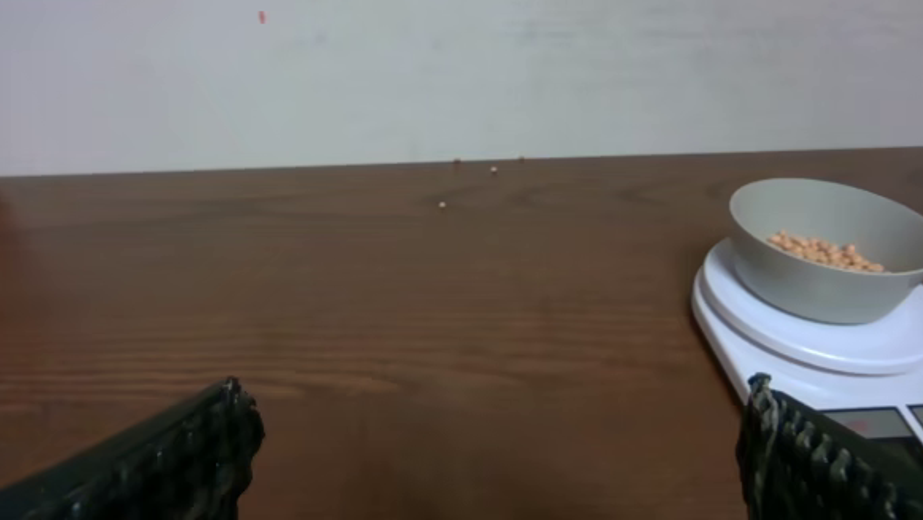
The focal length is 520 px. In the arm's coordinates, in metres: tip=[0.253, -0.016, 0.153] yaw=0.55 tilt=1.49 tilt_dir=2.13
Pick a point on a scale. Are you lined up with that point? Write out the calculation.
Scale: pixel (892, 376)
Going straight down, the gripper lands: below the picture
Error right in the picture ≈ 0.216 m
Error up in the picture ≈ 0.143 m
Picture right, in the arm's axes = (cos(yaw), sin(yaw)) = (cos(0.55), sin(0.55)) = (0.853, 0.523)
Picture up, in the arm's axes = (-sin(yaw), cos(yaw)) = (-0.523, 0.853)
Move = error right * picture right + error up * picture up = 0.216 * (0.853, 0.523) + 0.143 * (-0.523, 0.853) = (0.109, 0.235) m
New position = tip + move = (0.253, -0.016) + (0.109, 0.235) = (0.362, 0.219) m
Distance to move = sqrt(0.109^2 + 0.235^2) = 0.259 m
Lined up (within 0.02 m)? 0.259 >= 0.02, so no
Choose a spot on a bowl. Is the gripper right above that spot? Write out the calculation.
Bowl: pixel (814, 209)
Going straight down, the gripper lands: below the picture
Error right in the picture ≈ 0.217 m
Error up in the picture ≈ 0.259 m
Picture right, in the arm's axes = (cos(yaw), sin(yaw)) = (cos(0.55), sin(0.55)) = (0.853, 0.523)
Picture up, in the arm's axes = (-sin(yaw), cos(yaw)) = (-0.523, 0.853)
Move = error right * picture right + error up * picture up = 0.217 * (0.853, 0.523) + 0.259 * (-0.523, 0.853) = (0.050, 0.334) m
New position = tip + move = (0.253, -0.016) + (0.050, 0.334) = (0.303, 0.318) m
Distance to move = sqrt(0.050^2 + 0.334^2) = 0.338 m
Lined up (within 0.02 m)? 0.338 >= 0.02, so no
